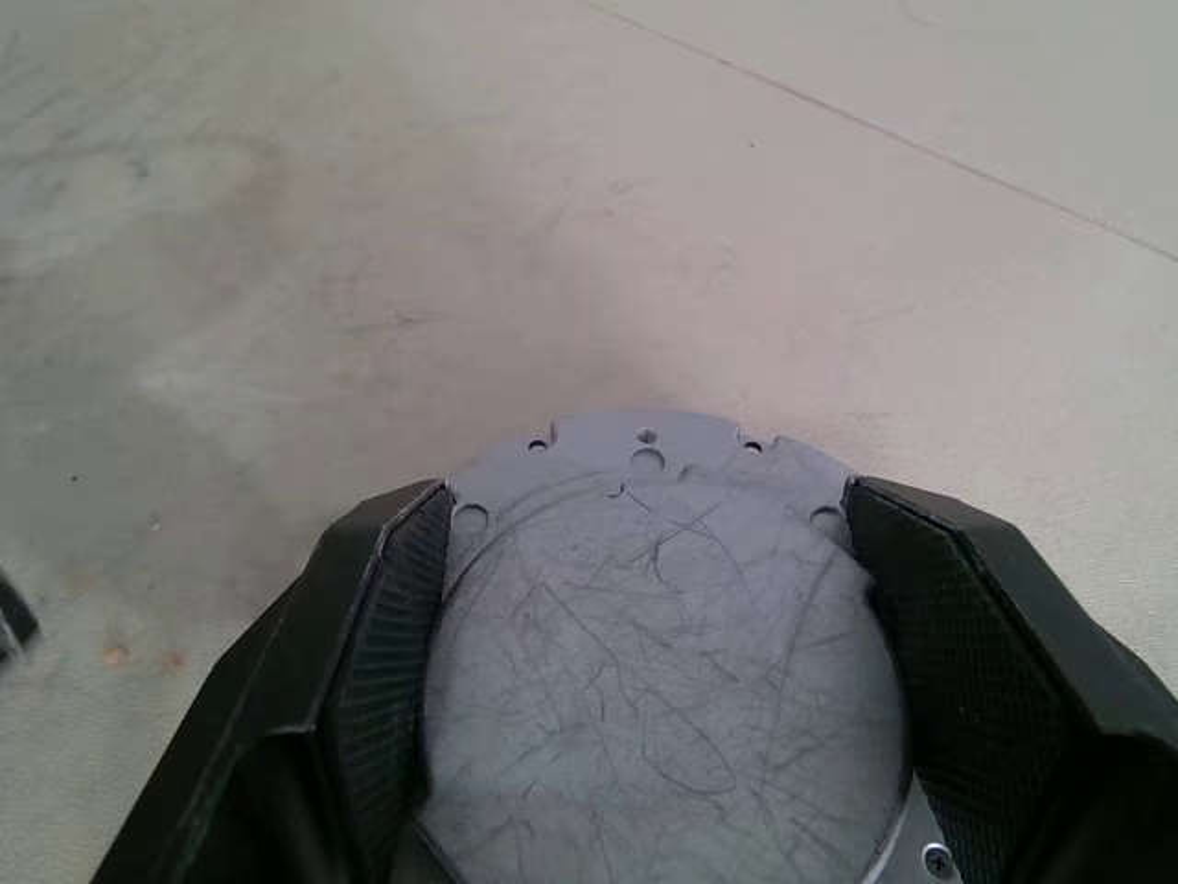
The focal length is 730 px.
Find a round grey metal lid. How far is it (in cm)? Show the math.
Pixel: (665, 695)
Endpoints: (433, 648), (886, 648)
Size in pixels = 886 − 433 = 453 px
Actual size ≈ 5.2 cm
Depth = focal length × actual size ÷ size in pixels = 730 × 5.2 ÷ 453 = 8.4 cm
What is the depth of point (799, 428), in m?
0.134
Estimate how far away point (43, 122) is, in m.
0.198
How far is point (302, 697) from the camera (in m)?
0.058
